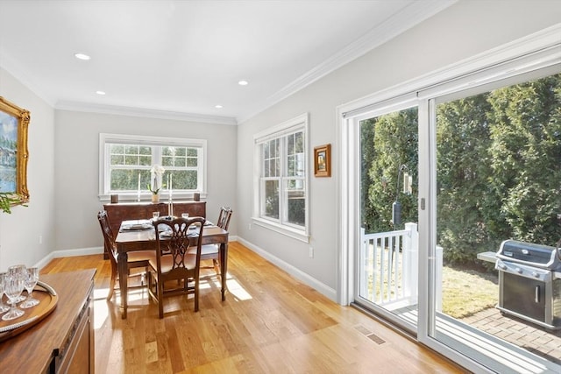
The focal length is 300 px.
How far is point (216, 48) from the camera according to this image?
2.90 meters

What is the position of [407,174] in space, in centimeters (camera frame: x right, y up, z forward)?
(111, 11, 260)

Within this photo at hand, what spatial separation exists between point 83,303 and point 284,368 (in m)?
1.39

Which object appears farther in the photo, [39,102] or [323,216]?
[39,102]

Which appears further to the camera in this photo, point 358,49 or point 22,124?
point 22,124

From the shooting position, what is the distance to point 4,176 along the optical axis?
3146mm

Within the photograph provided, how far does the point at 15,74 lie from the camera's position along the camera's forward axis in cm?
336

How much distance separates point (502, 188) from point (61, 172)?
5.84 metres

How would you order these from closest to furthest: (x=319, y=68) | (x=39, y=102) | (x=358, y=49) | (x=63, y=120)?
1. (x=358, y=49)
2. (x=319, y=68)
3. (x=39, y=102)
4. (x=63, y=120)

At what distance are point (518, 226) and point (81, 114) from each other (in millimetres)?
5941

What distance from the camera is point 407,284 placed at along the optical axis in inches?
118

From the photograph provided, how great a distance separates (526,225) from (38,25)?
3883 mm

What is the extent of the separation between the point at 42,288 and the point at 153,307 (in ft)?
6.09

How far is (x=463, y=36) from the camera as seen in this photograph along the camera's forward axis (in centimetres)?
192

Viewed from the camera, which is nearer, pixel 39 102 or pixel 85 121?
pixel 39 102

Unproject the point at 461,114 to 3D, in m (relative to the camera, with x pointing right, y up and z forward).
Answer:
(1.26, 0.51, 2.07)

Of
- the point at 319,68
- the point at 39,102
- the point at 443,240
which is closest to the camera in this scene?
the point at 443,240

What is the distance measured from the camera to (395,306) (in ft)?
9.50

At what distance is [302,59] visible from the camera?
3.15m

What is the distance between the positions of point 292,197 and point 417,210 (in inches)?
78.2

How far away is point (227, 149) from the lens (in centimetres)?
611

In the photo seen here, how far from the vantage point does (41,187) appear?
13.9ft

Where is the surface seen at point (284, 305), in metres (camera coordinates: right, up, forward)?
(0.04, -1.22, 3.05)
